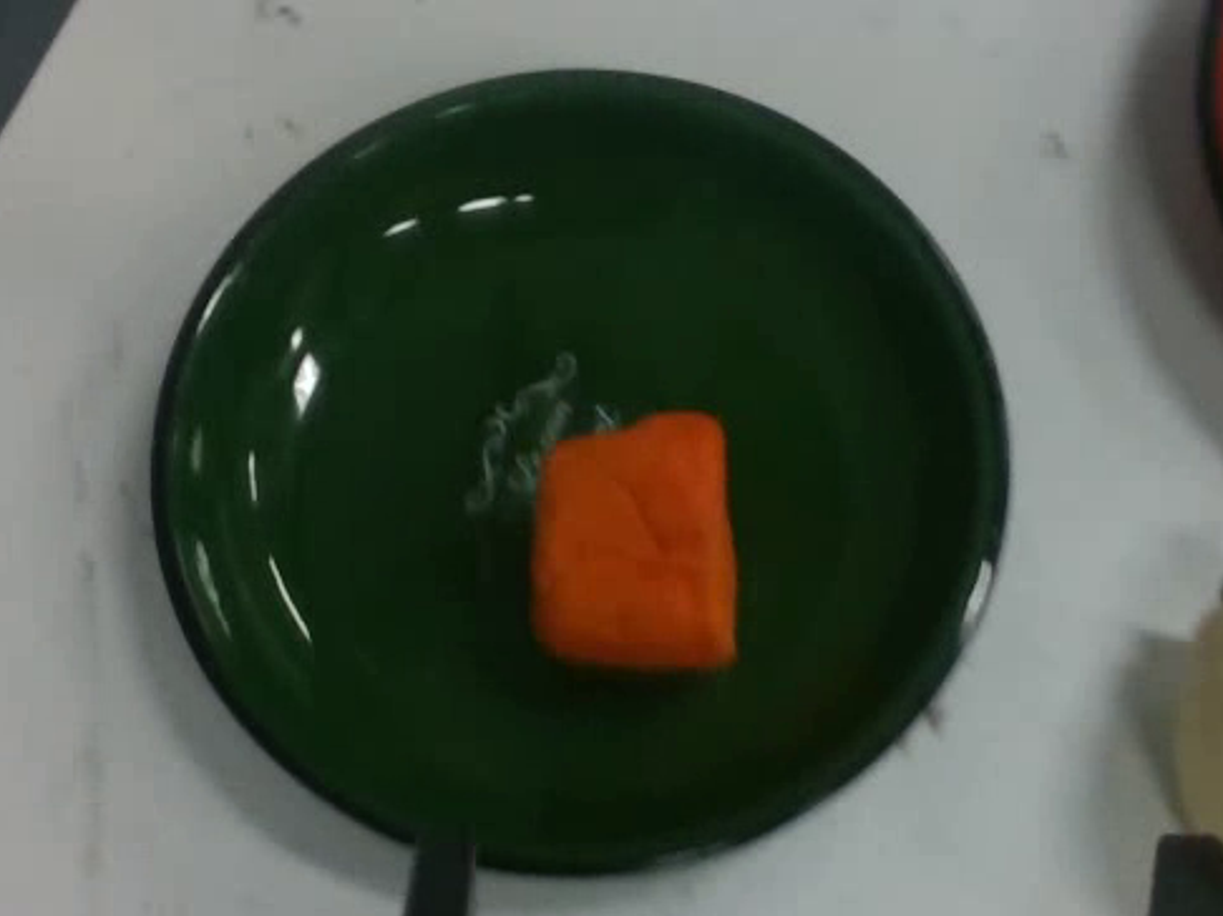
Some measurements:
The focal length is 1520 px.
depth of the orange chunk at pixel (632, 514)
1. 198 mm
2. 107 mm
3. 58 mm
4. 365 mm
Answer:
4
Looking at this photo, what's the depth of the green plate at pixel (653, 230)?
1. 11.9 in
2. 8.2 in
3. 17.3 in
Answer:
3
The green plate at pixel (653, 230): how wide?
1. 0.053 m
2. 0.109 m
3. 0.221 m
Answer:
3
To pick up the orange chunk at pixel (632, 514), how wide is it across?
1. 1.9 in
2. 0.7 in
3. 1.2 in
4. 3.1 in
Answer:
1
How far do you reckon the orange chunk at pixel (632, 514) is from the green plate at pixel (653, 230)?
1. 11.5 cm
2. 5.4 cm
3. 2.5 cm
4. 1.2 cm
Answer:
1
